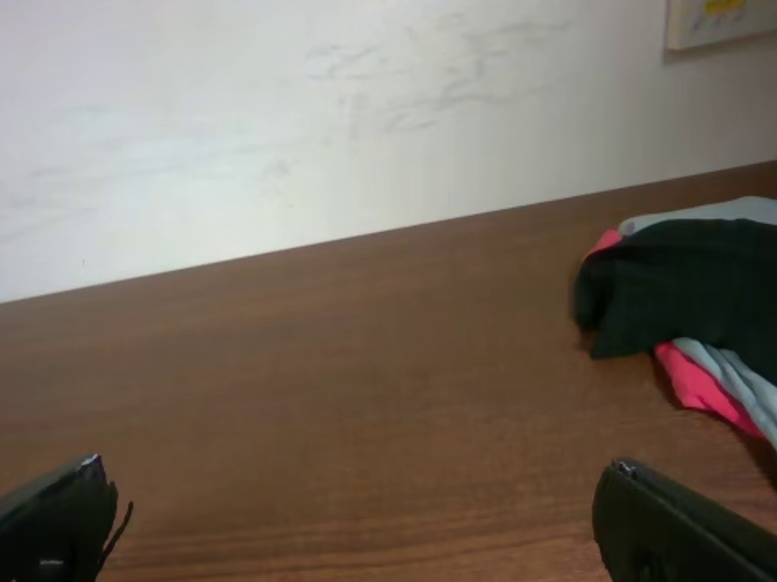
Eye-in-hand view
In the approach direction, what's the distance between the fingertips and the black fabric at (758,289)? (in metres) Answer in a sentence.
Only counting the approach direction, the black fabric at (758,289) is forward of the fingertip plane by 0.238 m.
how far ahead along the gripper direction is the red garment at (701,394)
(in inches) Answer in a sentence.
The remaining forward travel before the fingers are even with the red garment at (701,394) is 7.1 in.
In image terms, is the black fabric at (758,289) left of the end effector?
No
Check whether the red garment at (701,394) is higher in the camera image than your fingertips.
Yes.
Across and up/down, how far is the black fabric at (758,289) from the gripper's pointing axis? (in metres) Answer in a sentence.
It's 0.262 m right and 0.069 m down in the gripper's frame.
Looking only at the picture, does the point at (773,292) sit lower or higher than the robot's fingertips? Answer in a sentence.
The point at (773,292) is higher in the picture.
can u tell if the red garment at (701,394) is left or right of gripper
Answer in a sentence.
Horizontally, the red garment at (701,394) is offset from the gripper to the right.
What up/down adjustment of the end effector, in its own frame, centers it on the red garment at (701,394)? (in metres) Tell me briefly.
It's 0.110 m down in the gripper's frame.
